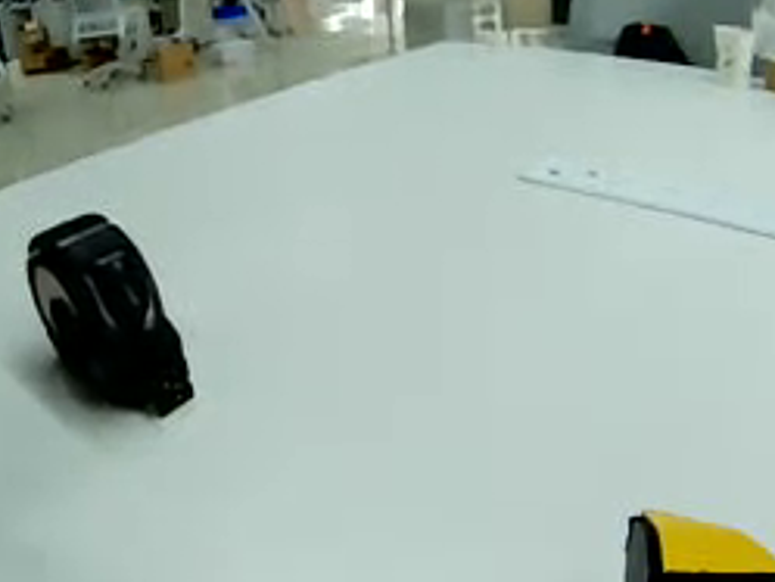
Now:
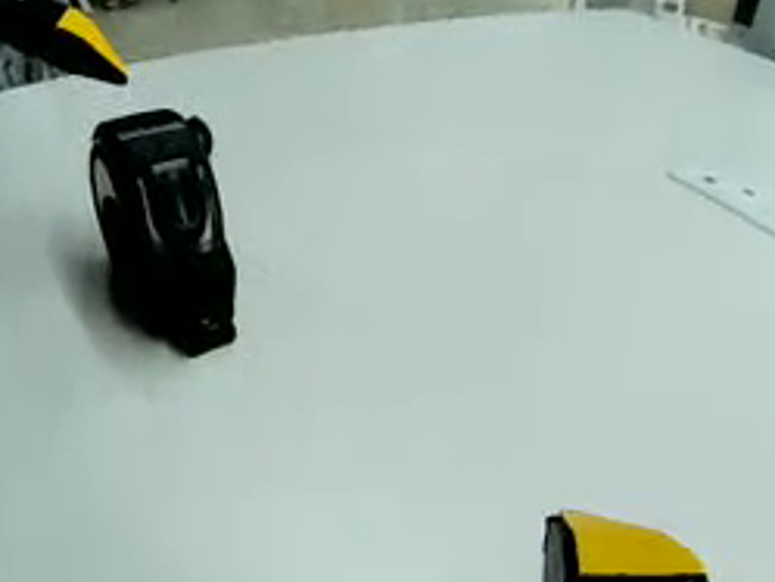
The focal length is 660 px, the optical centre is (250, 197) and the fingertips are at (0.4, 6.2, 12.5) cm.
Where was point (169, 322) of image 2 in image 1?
[135, 392]
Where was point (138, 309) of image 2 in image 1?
[105, 387]
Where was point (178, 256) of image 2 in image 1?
[132, 335]
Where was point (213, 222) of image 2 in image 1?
[153, 300]
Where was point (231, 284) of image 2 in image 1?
[179, 349]
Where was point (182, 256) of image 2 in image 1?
[134, 334]
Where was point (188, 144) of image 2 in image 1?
[117, 239]
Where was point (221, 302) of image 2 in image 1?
[175, 366]
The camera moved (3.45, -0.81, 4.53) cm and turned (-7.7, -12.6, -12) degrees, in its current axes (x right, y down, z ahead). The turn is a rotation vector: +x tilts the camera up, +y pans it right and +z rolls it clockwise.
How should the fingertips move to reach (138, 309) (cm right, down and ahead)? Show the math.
In image 1: (105, 387)
Lens distortion: too large to triangulate
Depth ≈ 29.9 cm
Right of the camera ≈ -5.2 cm
Down from the camera ≈ 5.2 cm
From the fingertips = (right, down, depth) - fingertips = (-5.2, 5.2, 29.9) - (0.4, 6.2, 12.5) = (-5.6, -1.0, 17.4) cm
Is that point where the fingertips would close? no
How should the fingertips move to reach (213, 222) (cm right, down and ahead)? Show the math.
In image 1: (153, 300)
Lens distortion: small
Corrected for the turn = (153, 300) rotated by (7.7, 12.6, 12) degrees = (289, 203)
Parallax in x = 289 - 213 = 76 px
Pixels from centre = 289 - 250 = 39 px
Depth = (focal length · move right - pixels from centre · move ahead) / parallax = (660 · 3.45 - 39 · 4.53) / 76 = (2277 - 176.67) / 76 = 2100.33 / 76 = 27.6 cm
Right of the camera = (x - centre x) · depth / focal length = (213 - 250) · 27.6 / 660 = -1.5 cm
Down from the camera = (y - centre y) · depth / focal length = (222 - 197) · 27.6 / 660 = 1.0 cm
From the fingertips = (right, down, depth) - fingertips = (-1.5, 1.0, 27.6) - (0.4, 6.2, 12.5) = (-1.9, -5.2, 15.1) cm
Is that point where the fingertips would close? no
